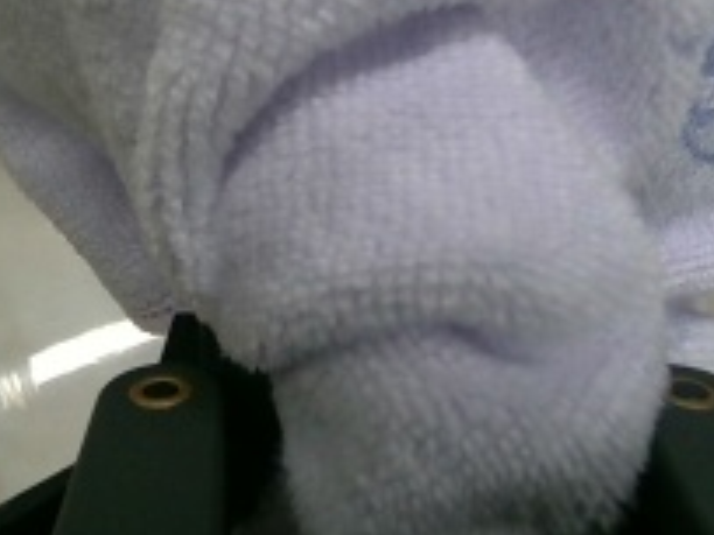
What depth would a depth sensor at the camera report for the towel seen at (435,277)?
0.059 meters
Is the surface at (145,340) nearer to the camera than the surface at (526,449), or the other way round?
The surface at (526,449)
